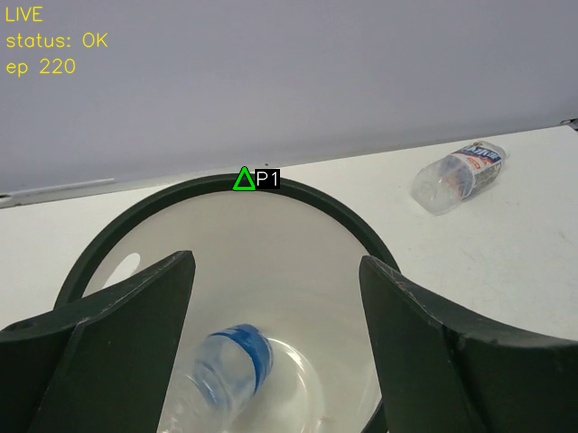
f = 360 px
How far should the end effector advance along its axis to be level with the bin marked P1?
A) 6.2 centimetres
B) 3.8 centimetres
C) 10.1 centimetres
C
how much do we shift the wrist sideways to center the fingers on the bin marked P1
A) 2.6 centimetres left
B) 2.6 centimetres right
A
